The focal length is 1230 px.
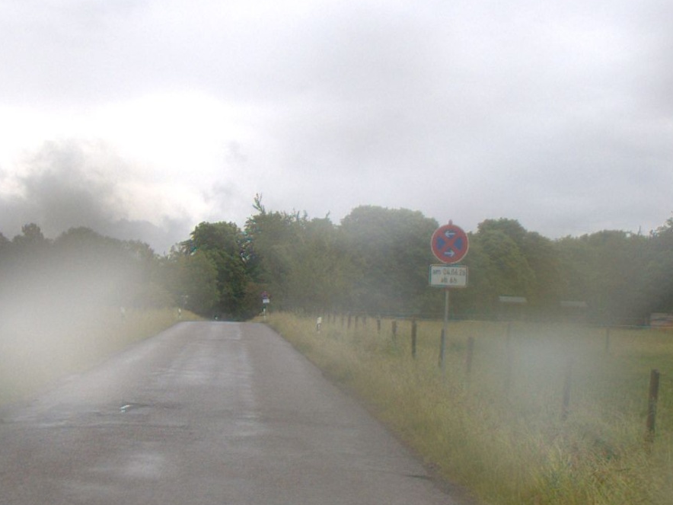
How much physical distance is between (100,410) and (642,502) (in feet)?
33.6

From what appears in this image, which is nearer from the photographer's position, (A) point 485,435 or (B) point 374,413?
(A) point 485,435

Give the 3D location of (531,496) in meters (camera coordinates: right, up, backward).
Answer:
(1.60, -1.92, -10.15)

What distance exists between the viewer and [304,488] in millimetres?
10421

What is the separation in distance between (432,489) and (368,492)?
0.76 m

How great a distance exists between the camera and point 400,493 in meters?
10.5

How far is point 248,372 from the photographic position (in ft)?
79.2

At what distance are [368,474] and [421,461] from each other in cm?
166

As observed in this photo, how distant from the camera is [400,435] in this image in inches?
606

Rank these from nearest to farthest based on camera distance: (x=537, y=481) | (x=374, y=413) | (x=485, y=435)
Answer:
1. (x=537, y=481)
2. (x=485, y=435)
3. (x=374, y=413)

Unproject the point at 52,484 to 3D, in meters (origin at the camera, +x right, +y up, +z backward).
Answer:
(-2.39, -1.86, -10.19)

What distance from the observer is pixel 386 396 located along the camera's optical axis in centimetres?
1993

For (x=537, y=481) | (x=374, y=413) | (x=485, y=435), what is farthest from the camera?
(x=374, y=413)

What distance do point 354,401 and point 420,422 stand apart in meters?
3.63

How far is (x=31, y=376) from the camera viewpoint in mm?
20061

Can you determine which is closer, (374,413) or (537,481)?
(537,481)

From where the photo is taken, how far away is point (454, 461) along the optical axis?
13.0m

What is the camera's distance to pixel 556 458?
1007 centimetres

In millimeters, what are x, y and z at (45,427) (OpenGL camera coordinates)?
(-3424, -1963, -14260)

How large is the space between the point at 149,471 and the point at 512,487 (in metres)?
3.23

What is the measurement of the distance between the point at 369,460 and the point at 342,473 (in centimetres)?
99

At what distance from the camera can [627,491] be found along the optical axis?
7.55m
